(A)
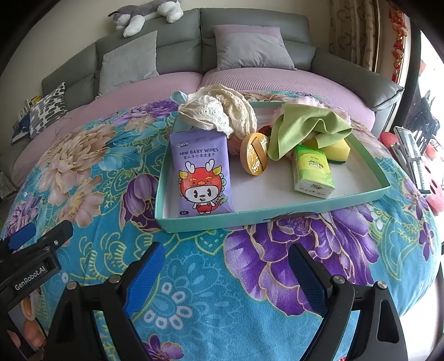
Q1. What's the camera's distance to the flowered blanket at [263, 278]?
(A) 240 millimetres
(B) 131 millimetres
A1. B

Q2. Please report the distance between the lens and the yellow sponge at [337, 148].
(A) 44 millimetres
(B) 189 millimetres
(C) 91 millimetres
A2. B

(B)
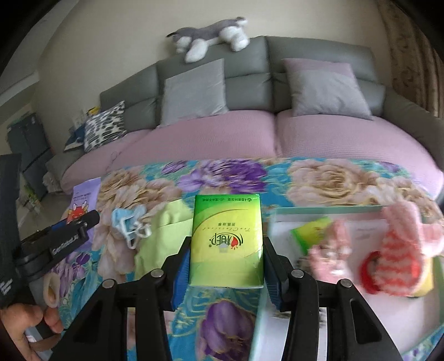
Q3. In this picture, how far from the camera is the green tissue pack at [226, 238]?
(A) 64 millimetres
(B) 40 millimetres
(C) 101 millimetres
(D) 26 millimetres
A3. C

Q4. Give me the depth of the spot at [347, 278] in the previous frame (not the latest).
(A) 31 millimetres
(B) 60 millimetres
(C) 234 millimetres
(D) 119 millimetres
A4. D

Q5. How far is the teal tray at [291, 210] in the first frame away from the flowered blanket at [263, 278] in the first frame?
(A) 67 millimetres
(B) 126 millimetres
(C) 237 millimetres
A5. A

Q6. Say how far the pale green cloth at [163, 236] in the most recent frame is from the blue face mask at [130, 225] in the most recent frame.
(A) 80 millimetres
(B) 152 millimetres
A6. A

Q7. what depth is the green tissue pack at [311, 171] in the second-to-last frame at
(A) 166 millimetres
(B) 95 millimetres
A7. A

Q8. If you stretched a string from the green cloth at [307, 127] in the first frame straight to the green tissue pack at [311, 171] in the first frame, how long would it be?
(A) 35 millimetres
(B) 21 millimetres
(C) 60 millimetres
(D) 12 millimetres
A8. C

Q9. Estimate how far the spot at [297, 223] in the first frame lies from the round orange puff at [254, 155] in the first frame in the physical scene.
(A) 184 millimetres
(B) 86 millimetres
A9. B

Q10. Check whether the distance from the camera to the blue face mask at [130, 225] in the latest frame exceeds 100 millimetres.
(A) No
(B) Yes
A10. B

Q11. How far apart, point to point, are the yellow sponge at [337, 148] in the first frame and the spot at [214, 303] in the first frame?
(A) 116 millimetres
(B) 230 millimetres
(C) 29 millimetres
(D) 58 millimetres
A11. B

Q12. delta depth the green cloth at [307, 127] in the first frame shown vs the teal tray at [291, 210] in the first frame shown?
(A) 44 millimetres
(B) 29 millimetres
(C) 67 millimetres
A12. B

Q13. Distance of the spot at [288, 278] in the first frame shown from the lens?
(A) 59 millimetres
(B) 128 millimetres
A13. B

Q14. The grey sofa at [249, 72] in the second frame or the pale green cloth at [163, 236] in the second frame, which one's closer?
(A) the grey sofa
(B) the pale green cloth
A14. B

